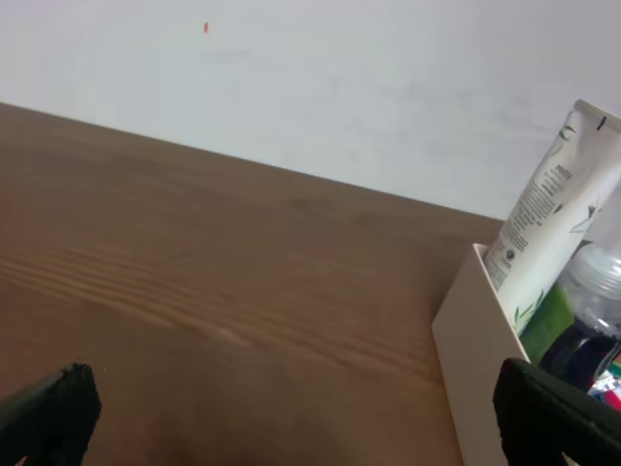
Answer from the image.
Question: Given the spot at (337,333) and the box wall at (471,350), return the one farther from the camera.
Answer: The spot at (337,333)

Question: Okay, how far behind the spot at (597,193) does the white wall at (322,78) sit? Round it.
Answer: 30 cm

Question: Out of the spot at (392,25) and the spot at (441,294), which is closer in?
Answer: The spot at (441,294)

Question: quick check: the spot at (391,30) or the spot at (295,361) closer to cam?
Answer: The spot at (295,361)

